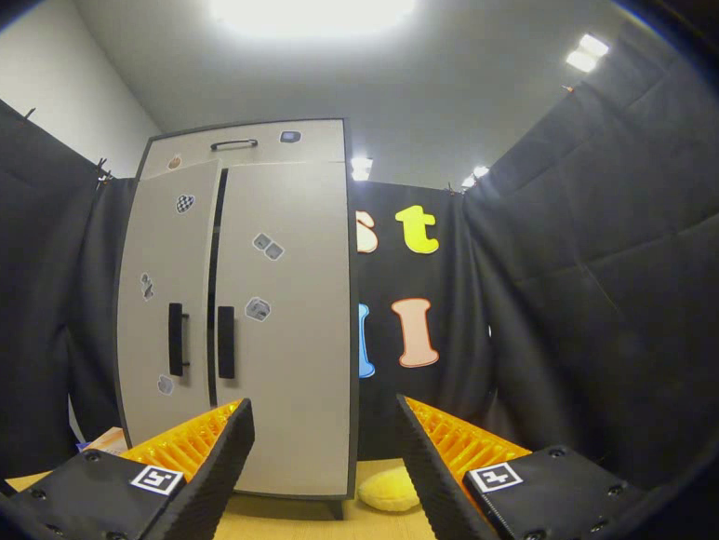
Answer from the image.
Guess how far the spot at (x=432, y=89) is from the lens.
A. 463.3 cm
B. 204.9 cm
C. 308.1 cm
B. 204.9 cm
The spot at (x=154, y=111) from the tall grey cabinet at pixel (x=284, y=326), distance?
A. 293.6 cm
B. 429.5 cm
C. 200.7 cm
A. 293.6 cm
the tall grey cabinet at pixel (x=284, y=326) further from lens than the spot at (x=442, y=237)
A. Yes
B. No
B. No
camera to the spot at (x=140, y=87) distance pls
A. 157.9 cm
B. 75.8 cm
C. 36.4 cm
A. 157.9 cm
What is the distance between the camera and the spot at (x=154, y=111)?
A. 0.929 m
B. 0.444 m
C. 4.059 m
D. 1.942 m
D. 1.942 m
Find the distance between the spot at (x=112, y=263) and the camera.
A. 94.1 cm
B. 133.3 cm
A. 94.1 cm
